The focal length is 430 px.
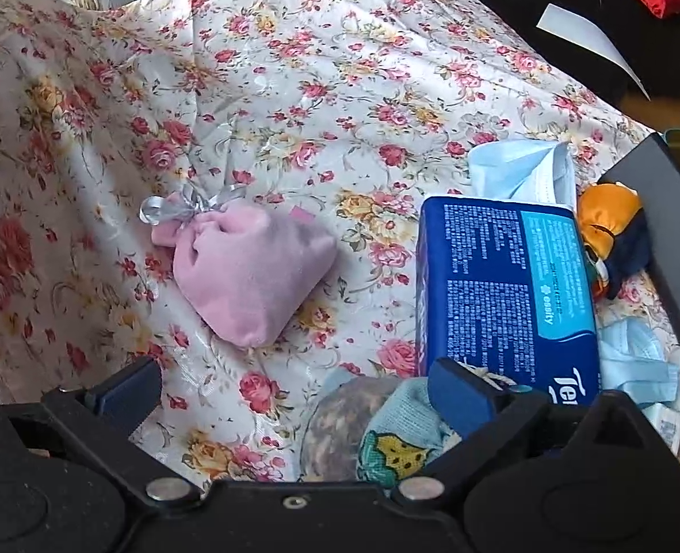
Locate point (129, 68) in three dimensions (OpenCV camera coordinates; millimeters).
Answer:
(-175, -176, 300)

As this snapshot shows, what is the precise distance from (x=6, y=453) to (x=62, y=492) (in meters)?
0.016

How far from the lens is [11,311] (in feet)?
0.485

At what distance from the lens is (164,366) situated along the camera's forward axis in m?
0.222

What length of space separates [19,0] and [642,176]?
499mm

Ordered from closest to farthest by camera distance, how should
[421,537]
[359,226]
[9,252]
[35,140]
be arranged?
1. [421,537]
2. [9,252]
3. [35,140]
4. [359,226]

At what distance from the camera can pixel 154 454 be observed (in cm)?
19.2

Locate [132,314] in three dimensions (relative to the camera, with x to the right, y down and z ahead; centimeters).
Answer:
(-11.8, 2.3, 22.5)

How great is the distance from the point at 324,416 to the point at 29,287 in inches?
5.88

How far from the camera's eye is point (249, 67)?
37.9 cm

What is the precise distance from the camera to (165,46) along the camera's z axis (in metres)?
0.379

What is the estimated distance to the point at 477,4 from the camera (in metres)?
0.469

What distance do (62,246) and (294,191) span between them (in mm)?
161

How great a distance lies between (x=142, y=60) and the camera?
30.9cm

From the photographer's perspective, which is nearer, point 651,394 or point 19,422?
point 19,422

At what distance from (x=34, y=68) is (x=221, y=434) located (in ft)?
0.825

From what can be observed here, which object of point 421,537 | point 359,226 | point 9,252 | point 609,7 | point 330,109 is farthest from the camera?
point 609,7

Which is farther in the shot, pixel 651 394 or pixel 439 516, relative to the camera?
pixel 651 394

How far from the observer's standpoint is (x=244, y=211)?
232 millimetres

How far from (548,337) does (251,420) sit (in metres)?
0.156

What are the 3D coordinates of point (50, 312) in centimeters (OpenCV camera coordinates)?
(-14.0, 1.9, 17.4)

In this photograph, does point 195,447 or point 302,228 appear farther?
point 302,228

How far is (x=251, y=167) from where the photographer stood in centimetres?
30.4
